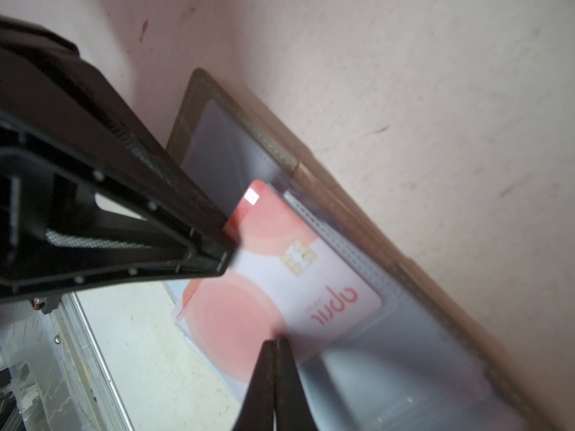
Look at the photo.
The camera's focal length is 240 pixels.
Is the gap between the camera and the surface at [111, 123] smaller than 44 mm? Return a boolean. False
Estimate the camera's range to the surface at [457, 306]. The depth is 70 mm.
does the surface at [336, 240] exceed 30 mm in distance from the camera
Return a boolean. True
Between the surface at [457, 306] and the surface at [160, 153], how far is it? Just about 103 mm.
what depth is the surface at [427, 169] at Looks like 67 mm.
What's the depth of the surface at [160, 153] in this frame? 82 mm.
